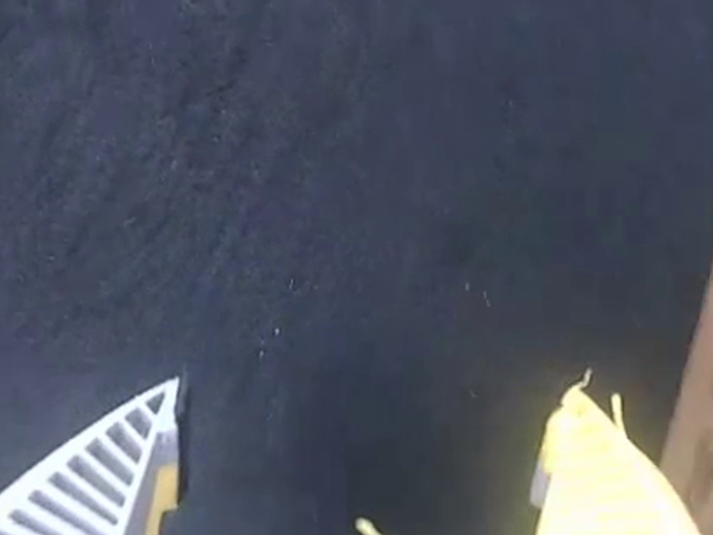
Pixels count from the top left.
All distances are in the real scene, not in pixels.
the spot at pixel (x=208, y=326) → the spot at pixel (x=459, y=392) length: 6.5cm
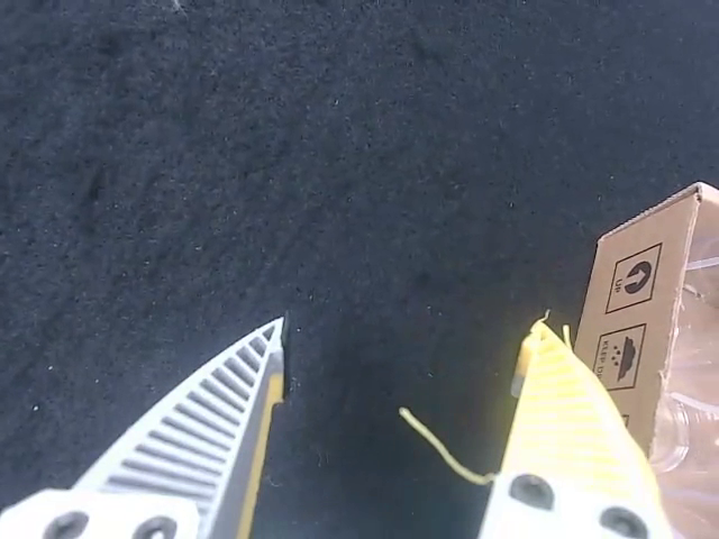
the spot at pixel (x=29, y=412) → the spot at pixel (x=428, y=462) length: 13.1cm
